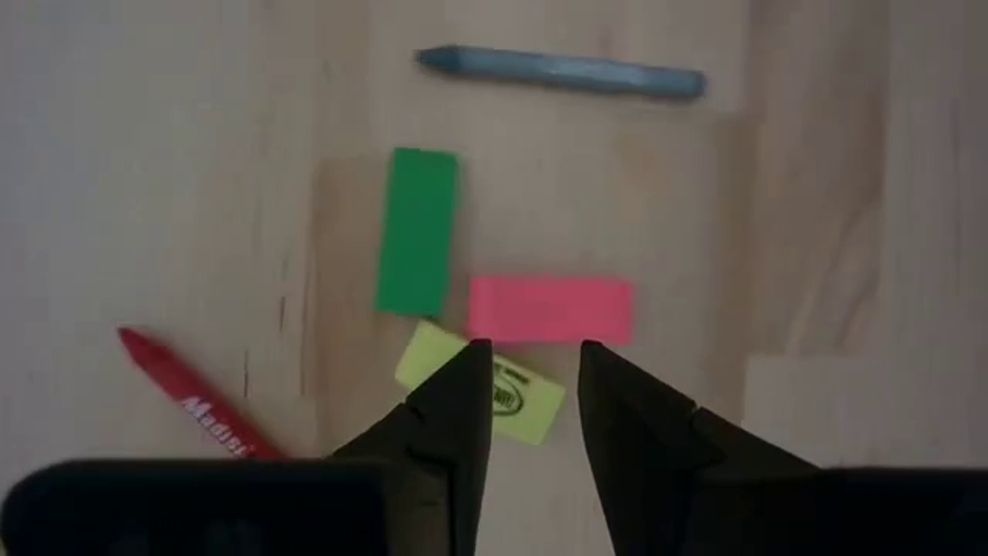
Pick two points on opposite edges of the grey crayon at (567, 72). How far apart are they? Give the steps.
Actual size ≈ 9.1 cm
Opposite edges: (415, 57), (705, 86)
Size in pixels = √((705 − 415)² + (86 − 57)²) = 291 px
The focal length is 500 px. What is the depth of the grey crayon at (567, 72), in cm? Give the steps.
Distance = focal length × actual size / size in pixels = 500 × 9.1 / 291 = 15.6 cm
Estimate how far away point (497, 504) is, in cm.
15.8
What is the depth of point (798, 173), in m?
0.165
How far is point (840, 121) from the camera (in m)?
0.166
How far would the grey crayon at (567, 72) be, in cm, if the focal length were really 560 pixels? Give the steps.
Distance = focal length × actual size / size in pixels = 560 × 9.1 / 291 = 17.5 cm
